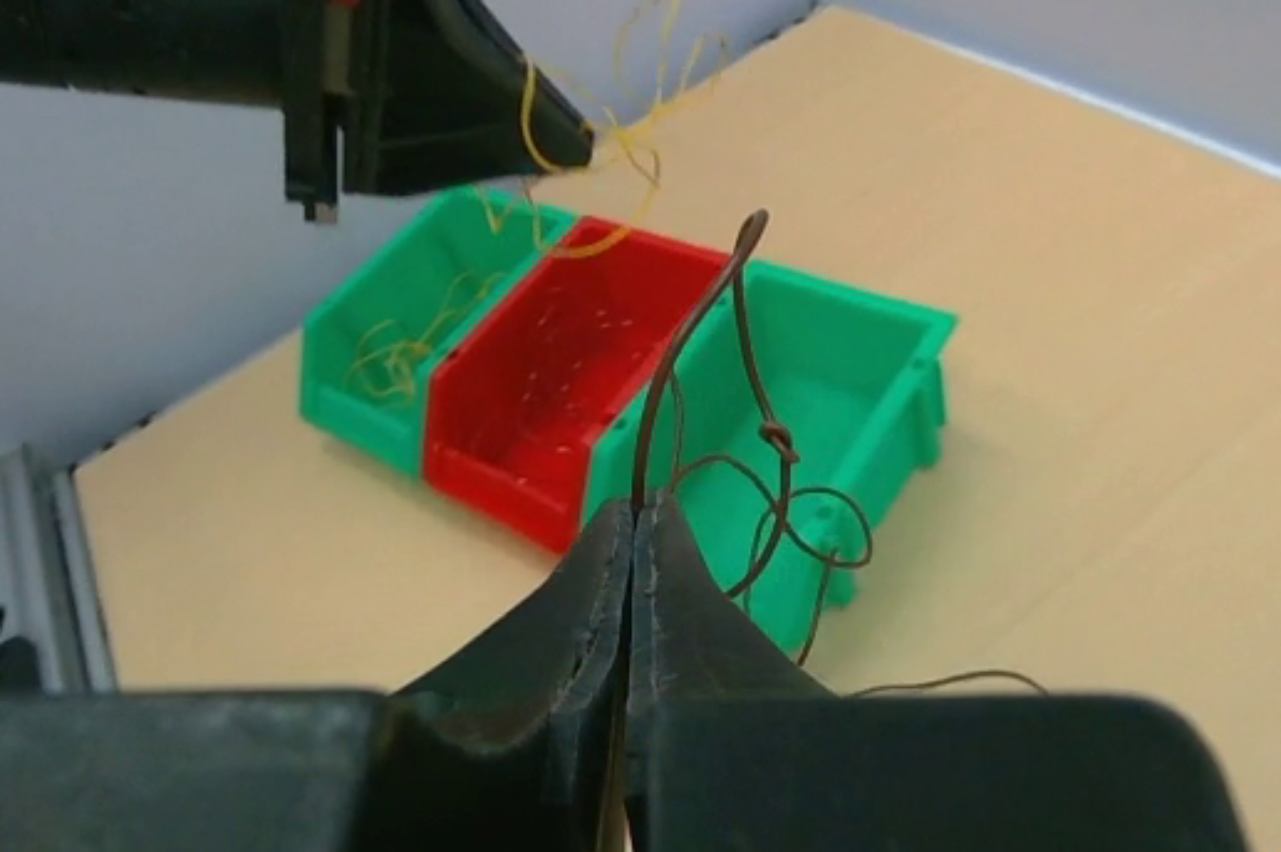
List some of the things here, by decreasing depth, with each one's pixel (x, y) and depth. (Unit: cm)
- green plastic bin: [447, 268], 64.9 cm
- red plastic bin: [516, 412], 57.0 cm
- green plastic bin: [856, 377], 52.1 cm

